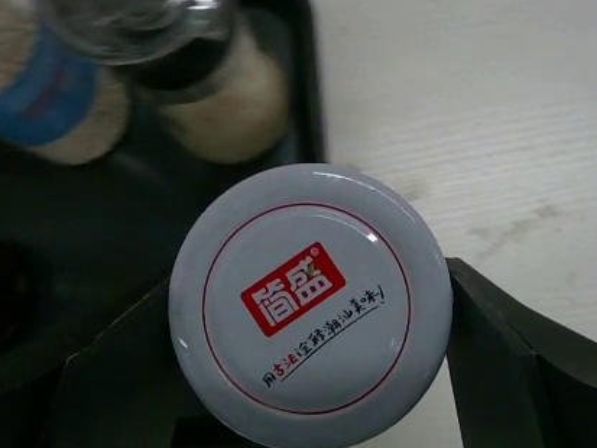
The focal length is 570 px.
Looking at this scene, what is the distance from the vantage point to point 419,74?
29.1 centimetres

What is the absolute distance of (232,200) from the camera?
0.401 ft

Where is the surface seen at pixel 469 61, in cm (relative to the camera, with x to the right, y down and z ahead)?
(8.9, -8.5, 28.8)

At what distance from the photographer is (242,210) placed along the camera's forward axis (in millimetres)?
121

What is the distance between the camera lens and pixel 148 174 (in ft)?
0.993

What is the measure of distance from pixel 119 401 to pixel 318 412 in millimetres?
38

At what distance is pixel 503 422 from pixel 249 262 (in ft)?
0.189

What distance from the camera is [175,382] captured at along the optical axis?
0.130 meters

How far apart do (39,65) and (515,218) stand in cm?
22.2

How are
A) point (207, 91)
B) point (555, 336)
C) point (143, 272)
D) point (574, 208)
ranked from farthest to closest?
point (143, 272), point (574, 208), point (207, 91), point (555, 336)

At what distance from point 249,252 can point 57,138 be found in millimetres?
184

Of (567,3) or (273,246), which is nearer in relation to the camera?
(273,246)

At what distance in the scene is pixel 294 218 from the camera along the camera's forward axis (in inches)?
4.72

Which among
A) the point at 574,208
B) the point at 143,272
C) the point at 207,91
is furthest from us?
the point at 143,272

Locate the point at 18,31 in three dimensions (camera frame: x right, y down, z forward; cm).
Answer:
(-10.4, -7.2, 21.4)

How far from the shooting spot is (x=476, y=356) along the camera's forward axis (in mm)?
108

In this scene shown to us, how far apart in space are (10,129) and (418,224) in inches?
7.79

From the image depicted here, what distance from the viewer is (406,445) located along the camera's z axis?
0.265m

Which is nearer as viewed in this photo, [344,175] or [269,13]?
[344,175]

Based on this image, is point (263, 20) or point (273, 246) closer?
point (273, 246)

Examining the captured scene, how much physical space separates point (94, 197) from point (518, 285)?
0.220m

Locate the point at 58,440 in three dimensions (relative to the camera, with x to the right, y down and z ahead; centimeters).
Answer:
(-3.2, 2.9, 7.9)

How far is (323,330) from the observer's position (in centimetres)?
11.6
